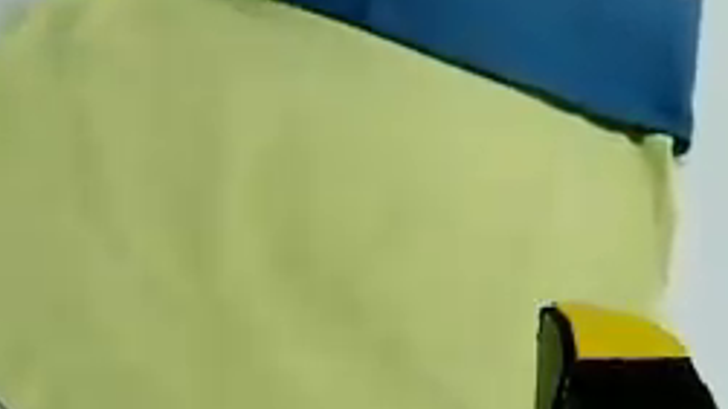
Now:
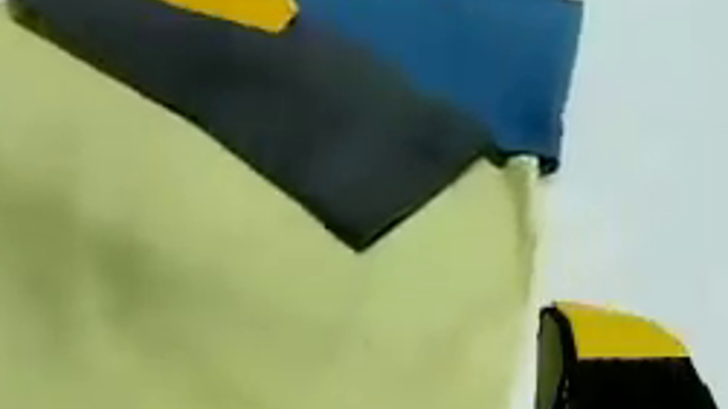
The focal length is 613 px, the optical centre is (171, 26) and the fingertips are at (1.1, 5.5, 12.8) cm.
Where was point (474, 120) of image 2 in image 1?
[609, 95]
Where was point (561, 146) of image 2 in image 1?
[691, 129]
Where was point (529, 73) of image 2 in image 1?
[657, 57]
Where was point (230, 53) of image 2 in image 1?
[367, 8]
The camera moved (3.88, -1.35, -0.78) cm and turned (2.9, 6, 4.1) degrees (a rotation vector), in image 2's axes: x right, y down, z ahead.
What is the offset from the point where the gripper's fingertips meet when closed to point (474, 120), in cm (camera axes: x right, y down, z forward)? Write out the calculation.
In image 1: (609, 95)
Lens distortion: too large to triangulate
Depth ≈ 26.9 cm
Right of the camera ≈ 14.7 cm
Down from the camera ≈ 4.5 cm
From the fingertips = (right, down, depth) − fingertips = (14.7, 4.5, 26.9) − (1.1, 5.5, 12.8) = (13.6, -1.0, 14.1) cm
Between the fingers? no
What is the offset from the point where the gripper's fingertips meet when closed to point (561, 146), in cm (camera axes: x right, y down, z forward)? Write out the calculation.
In image 1: (691, 129)
Lens distortion: too large to triangulate
Depth ≈ 24.0 cm
Right of the camera ≈ 18.1 cm
Down from the camera ≈ 5.6 cm
From the fingertips = (right, down, depth) − fingertips = (18.1, 5.6, 24.0) − (1.1, 5.5, 12.8) = (17.0, 0.1, 11.2) cm
Between the fingers? no
